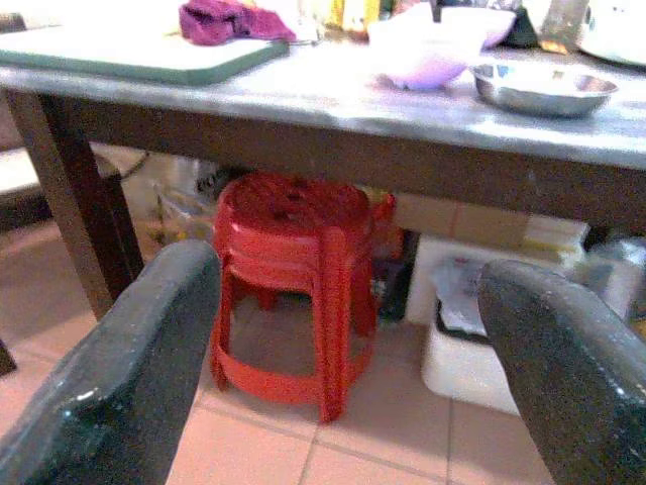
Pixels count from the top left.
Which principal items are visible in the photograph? The photograph shows a table with bowls, a green-edged board and a dark red cloth on it, and red plastic stools and a white container beneath it.
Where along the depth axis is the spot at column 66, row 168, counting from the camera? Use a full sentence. In this image, the depth of the spot at column 66, row 168 is roughly 66.1 centimeters.
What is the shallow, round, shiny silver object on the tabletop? A metal bowl
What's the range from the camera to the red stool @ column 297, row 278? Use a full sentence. The red stool @ column 297, row 278 has a depth from the camera of 75.2 centimeters.
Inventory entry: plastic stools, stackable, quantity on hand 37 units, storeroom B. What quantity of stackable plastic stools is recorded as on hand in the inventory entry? The inventory entry records 37 units on hand.
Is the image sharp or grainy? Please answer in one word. Grainy
